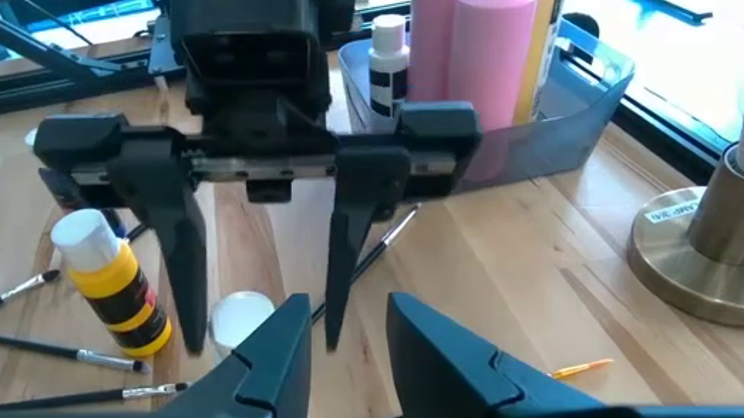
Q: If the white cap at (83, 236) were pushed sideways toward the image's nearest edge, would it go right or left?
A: Left
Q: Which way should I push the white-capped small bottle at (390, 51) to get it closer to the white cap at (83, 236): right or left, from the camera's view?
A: Left
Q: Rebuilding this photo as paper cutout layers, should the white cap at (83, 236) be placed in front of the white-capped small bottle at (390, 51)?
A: Yes
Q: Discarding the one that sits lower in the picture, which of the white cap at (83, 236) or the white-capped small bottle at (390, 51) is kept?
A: The white-capped small bottle
